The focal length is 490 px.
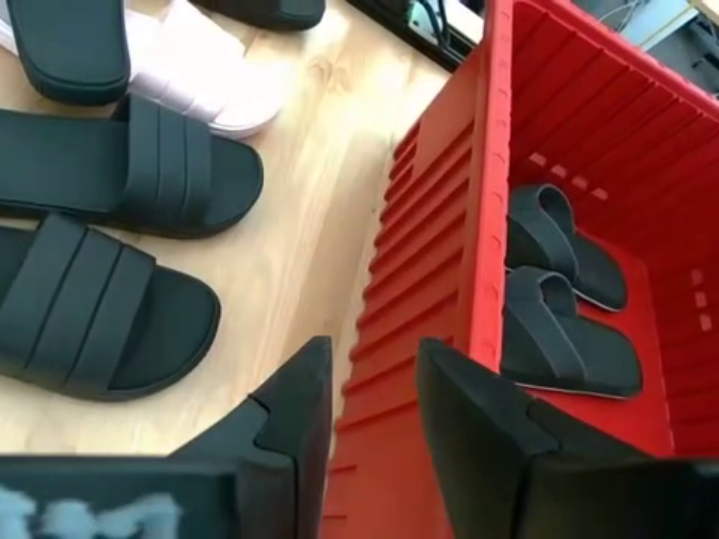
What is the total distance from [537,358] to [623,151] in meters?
0.258

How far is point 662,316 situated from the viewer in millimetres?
635

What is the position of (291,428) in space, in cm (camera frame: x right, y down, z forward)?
(-0.9, 2.1, 6.4)

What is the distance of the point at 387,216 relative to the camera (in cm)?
49.5

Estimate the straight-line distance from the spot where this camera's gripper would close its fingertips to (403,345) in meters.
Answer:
0.237

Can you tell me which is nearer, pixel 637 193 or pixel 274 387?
pixel 274 387

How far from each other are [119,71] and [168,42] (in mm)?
60

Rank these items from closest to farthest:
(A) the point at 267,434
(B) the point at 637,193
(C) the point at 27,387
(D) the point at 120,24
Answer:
(A) the point at 267,434 < (C) the point at 27,387 < (D) the point at 120,24 < (B) the point at 637,193

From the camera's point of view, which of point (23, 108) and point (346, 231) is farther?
point (346, 231)

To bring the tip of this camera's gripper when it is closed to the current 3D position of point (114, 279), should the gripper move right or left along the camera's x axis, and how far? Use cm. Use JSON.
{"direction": "left", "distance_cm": 15.8}

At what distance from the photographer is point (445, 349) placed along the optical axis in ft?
0.321

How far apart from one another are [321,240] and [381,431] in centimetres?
20.5

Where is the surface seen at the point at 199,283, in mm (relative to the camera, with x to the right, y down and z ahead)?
(-120, 11, 354)

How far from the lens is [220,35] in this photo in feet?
1.419

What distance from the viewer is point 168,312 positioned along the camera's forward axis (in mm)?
332

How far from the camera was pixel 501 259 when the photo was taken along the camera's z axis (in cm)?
26.4

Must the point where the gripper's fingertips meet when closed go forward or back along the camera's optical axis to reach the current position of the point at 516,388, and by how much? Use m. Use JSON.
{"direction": "back", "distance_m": 0.030}

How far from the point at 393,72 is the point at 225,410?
47.6cm

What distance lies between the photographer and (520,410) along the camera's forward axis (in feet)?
0.232

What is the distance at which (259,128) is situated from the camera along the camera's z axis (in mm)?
458

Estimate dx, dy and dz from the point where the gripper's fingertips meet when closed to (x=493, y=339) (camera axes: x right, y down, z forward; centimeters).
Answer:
(6.1, 1.4, 12.7)

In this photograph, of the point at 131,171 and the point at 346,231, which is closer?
the point at 131,171

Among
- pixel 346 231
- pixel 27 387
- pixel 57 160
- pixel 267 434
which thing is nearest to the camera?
pixel 267 434

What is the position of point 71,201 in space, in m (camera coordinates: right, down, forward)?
(-0.205, -0.048, 0.328)

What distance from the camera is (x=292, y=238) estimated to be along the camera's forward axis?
446mm

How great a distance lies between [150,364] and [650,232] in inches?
24.47

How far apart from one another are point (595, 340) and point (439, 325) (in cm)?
31.6
